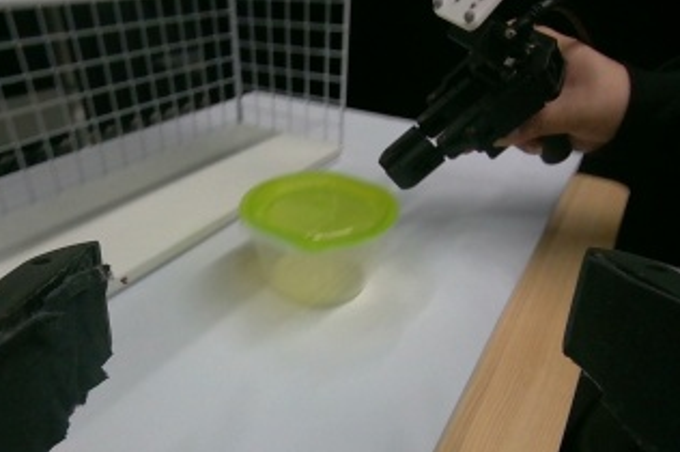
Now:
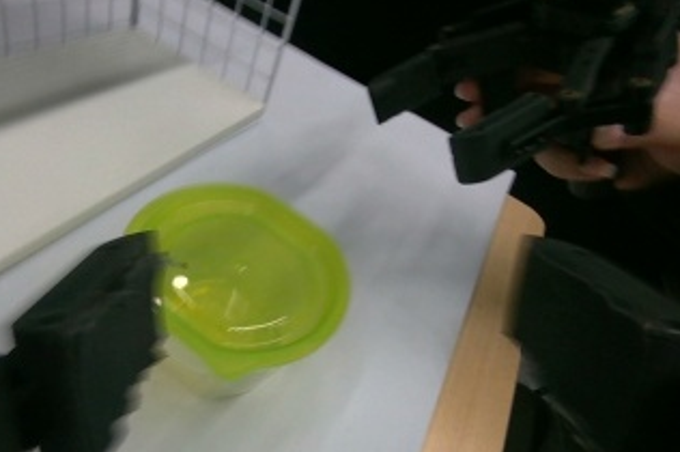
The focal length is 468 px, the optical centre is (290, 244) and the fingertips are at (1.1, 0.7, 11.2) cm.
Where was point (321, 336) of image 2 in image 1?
[377, 227]
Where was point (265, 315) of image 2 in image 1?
[338, 228]
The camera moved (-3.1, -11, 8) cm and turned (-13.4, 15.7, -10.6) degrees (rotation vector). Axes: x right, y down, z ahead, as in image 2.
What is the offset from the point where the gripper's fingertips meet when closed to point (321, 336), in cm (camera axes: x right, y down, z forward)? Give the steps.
In image 1: (377, 227)
Lens distortion: small
Without the rotation = (377, 227) rotated by (13.4, -15.7, 10.6) degrees = (261, 120)
Parallax in y = 120 − 336 = -216 px
Pixels from centre = 120 − 244 = -124 px
Depth = (focal length × move down − pixels from centre × move ahead) ÷ parallax = (468 × (-11) − (-124) × 8) ÷ (-216) = (-5148 − (-992)) ÷ (-216) = -4156 ÷ (-216) = 19.2 cm
Right of the camera = (x − centre x) × depth ÷ focal length = (321 − 290) × 19.2 ÷ 468 = 1.3 cm
Down from the camera = (y − centre y) × depth ÷ focal length = (336 − 244) × 19.2 ÷ 468 = 3.8 cm
From the fingertips = (right, down, depth) − fingertips = (1.3, 3.8, 19.2) − (1.1, 0.7, 11.2) = (0.2, 3.1, 8.0) cm
Between the fingers? no
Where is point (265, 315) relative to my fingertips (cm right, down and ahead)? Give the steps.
In image 1: (338, 228)
Lens distortion: small
Without the rotation = (338, 228) rotated by (13.4, -15.7, 10.6) degrees = (221, 112)
Parallax in y = 112 − 315 = -203 px
Pixels from centre = 112 − 244 = -132 px
Depth = (focal length × move down − pixels from centre × move ahead) ÷ parallax = (468 × (-11) − (-132) × 8) ÷ (-203) = (-5148 − (-1056)) ÷ (-203) = -4092 ÷ (-203) = 20.2 cm
Right of the camera = (x − centre x) × depth ÷ focal length = (265 − 290) × 20.2 ÷ 468 = -1.1 cm
Down from the camera = (y − centre y) × depth ÷ focal length = (315 − 244) × 20.2 ÷ 468 = 3.1 cm
From the fingertips = (right, down, depth) − fingertips = (-1.1, 3.1, 20.2) − (1.1, 0.7, 11.2) = (-2.2, 2.4, 9.0) cm
Between the fingers? no
